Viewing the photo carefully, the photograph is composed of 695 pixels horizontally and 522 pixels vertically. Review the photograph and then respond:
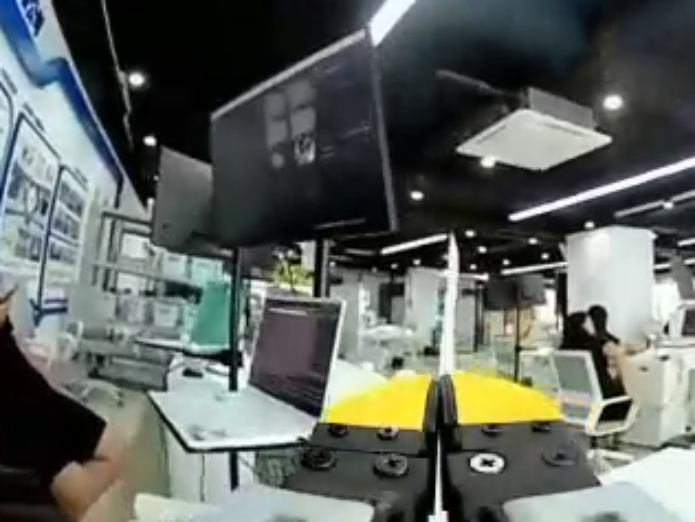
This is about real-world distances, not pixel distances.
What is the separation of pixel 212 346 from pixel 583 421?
7.587 ft

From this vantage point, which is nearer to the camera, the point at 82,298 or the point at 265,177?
the point at 265,177

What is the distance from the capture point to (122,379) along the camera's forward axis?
13.974 ft

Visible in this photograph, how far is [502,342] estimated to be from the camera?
4458 mm

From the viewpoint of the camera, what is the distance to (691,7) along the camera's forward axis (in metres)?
1.86

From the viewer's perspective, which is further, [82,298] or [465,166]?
[465,166]

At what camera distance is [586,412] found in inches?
102.04

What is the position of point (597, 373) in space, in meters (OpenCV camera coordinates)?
(1.535, 0.790, 2.609)

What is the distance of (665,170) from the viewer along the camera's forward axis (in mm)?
3692

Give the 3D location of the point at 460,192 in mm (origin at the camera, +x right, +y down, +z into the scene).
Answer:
(1291, -771, 5142)

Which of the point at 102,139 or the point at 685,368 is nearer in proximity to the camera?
the point at 685,368

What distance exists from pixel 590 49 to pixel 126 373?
5.08 meters

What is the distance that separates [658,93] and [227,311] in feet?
10.79

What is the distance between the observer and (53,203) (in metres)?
3.10

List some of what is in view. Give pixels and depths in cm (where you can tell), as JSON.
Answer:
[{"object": "laptop", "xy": [282, 368], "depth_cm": 96.2}, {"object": "hanging monitor", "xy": [304, 148], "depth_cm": 88.2}, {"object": "thin white sheet", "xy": [449, 313]}]

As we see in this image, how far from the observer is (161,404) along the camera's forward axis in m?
0.86

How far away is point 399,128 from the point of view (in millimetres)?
3989

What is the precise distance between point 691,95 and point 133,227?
614.5 centimetres
